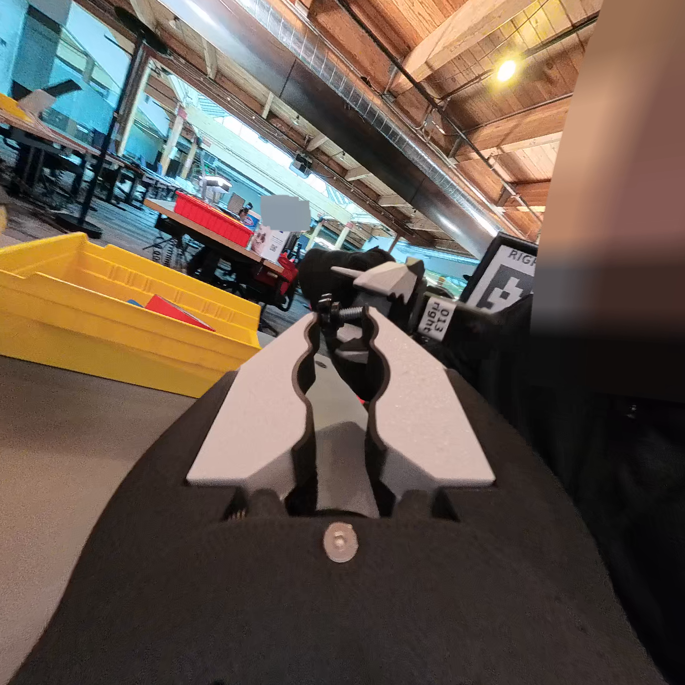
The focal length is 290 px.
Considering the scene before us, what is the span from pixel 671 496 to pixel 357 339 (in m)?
0.303

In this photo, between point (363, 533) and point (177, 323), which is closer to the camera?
point (363, 533)

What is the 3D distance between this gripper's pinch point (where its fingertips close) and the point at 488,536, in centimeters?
11.4

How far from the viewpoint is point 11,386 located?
264 mm

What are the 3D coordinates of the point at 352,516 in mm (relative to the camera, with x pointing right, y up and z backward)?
(12, -202, -334)

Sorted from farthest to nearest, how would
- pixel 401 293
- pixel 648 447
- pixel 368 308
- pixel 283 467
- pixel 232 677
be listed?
pixel 648 447
pixel 401 293
pixel 368 308
pixel 283 467
pixel 232 677

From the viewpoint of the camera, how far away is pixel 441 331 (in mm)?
292

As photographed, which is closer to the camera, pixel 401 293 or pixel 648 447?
pixel 401 293

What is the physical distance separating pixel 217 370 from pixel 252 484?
1.101 feet

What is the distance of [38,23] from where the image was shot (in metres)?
4.631

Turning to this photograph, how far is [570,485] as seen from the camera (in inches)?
11.94

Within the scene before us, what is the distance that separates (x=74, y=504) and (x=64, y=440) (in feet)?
0.215

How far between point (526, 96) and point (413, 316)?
4214 mm

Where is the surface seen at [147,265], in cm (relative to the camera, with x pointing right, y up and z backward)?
(-31.4, 12.3, -46.3)

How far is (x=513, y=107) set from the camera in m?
3.256

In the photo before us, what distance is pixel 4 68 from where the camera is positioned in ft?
15.428

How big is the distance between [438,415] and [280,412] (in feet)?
0.140

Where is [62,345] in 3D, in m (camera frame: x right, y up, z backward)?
(-0.291, -0.004, -0.298)

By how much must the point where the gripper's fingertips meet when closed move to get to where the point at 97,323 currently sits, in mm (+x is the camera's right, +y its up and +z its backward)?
(-253, 5, -145)

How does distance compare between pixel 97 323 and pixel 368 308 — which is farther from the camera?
pixel 97 323

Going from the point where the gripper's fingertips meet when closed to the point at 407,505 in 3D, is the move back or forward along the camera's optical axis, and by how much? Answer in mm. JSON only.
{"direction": "back", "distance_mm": 94}

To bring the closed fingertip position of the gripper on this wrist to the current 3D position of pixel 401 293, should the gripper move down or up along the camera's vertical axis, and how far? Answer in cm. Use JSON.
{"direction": "up", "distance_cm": 2.2}

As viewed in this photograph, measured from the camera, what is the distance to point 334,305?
148mm

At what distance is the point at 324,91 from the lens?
3513 millimetres

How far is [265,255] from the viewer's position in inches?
69.52

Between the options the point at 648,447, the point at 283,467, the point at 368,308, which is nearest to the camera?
the point at 283,467

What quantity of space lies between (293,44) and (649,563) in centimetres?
423.8
